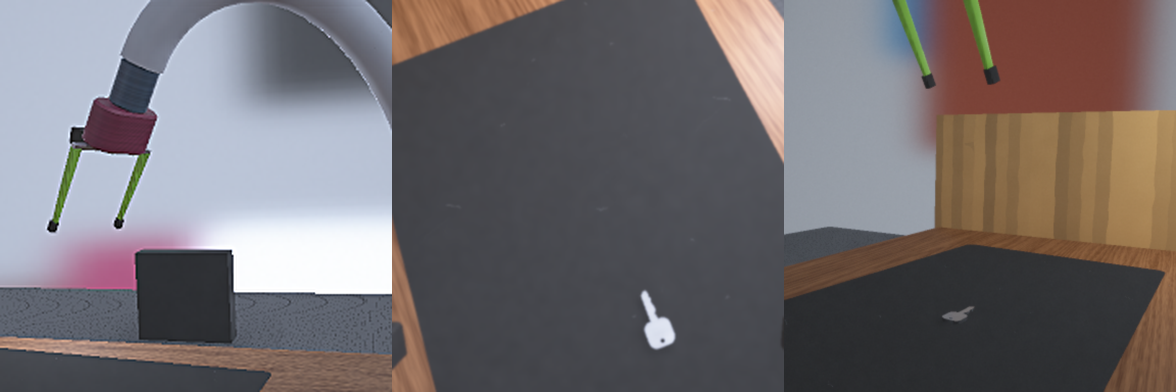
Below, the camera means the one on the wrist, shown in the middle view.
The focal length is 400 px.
Give the along-axis distance from the fingertip plane to the key. Tell me briefly.
That'd be 8.3 in.
Do you need to move left to be aligned with the key?
no
